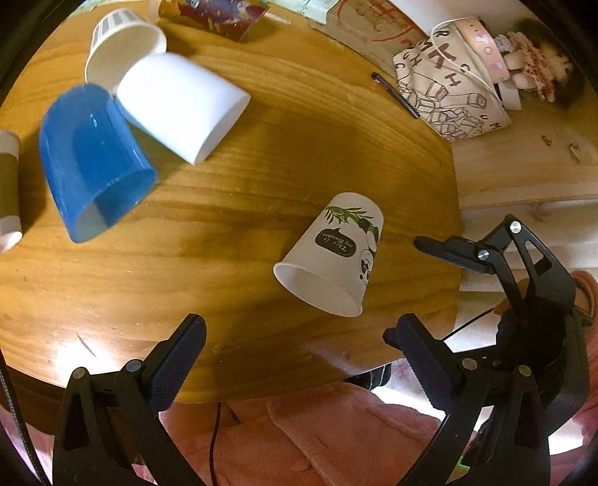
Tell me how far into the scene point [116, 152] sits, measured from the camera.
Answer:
Roughly 0.086 m
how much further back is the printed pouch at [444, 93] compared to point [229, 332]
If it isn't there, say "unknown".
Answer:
Roughly 0.075 m
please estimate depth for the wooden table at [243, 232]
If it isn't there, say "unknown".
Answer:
Roughly 0.178 m
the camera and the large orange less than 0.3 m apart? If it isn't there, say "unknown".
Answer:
unknown
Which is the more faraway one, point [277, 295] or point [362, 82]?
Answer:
Point [362, 82]
